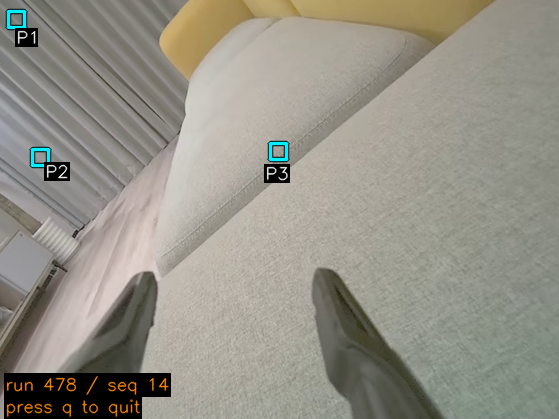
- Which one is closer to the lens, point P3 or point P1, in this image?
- Point P3
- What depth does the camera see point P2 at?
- 3.52 meters
